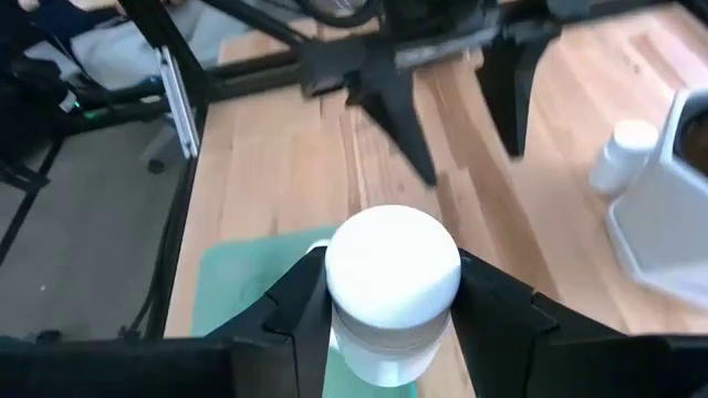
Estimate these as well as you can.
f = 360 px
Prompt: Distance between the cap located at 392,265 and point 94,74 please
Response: about 149.7 centimeters

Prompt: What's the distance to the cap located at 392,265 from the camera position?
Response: about 9.2 centimeters

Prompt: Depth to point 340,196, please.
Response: about 43.9 centimeters

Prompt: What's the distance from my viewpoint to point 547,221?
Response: about 37.4 centimeters

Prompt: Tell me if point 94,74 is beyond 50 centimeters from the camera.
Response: yes

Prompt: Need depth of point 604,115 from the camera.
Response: about 43.3 centimeters

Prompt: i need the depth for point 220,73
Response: about 59.4 centimeters

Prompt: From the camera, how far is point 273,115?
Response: about 54.4 centimeters

